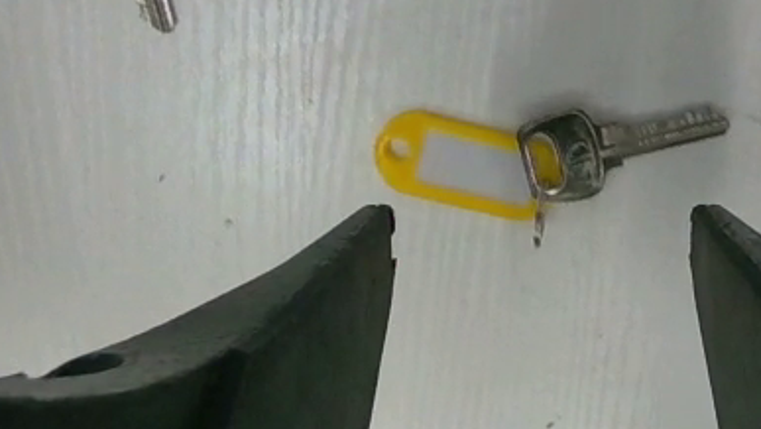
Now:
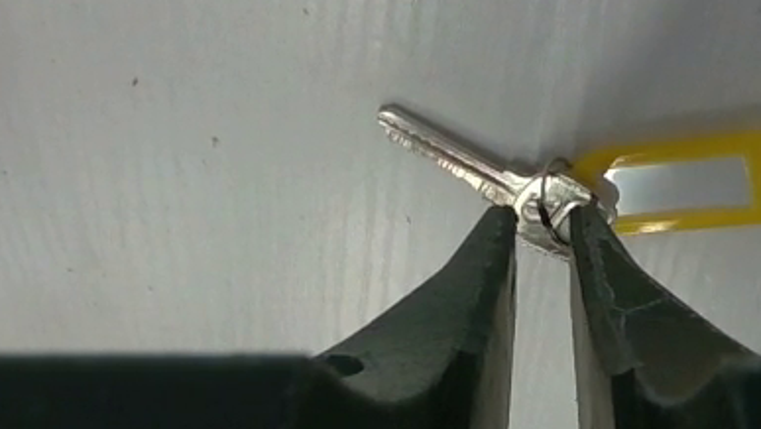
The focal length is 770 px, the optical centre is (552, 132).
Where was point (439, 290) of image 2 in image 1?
on the gripper
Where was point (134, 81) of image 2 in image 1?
[160, 177]
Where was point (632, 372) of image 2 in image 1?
on the gripper
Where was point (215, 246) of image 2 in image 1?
hidden
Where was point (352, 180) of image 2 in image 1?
hidden
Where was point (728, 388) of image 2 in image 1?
on the gripper
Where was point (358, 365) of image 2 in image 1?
on the gripper
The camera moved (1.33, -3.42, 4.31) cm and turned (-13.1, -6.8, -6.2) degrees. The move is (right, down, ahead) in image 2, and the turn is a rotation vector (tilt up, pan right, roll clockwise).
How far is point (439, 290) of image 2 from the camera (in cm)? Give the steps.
Match in image 1: it moves with the camera, so can't triangulate
Depth by eye: about 9.9 cm
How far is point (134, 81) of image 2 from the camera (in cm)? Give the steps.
Match in image 1: (160, 177)
Lens distortion: small
With the camera's turn undone = (160, 177) rotated by (13.1, 6.8, 6.2) degrees = (270, -35)
Parallax in x = 270 - 134 = 136 px
Pixels from centre = 270 - 552 = -282 px
Depth = (focal length * move right - pixels from centre * move ahead) / parallax = (770 * 1.33 - (-282) * 4.31) / 136 = (1024.1 - (-1215.42)) / 136 = 2239.52 / 136 = 16.5 cm
